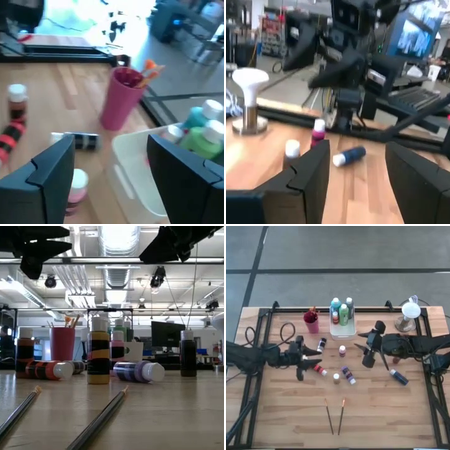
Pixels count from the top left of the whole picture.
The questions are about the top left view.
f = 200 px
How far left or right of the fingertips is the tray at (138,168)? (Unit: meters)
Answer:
0.073 m to the right
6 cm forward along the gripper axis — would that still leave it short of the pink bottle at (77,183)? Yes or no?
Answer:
yes
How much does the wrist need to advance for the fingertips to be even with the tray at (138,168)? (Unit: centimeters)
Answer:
~24.2 cm
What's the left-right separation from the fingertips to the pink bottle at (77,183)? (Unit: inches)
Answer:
1.3 in to the left
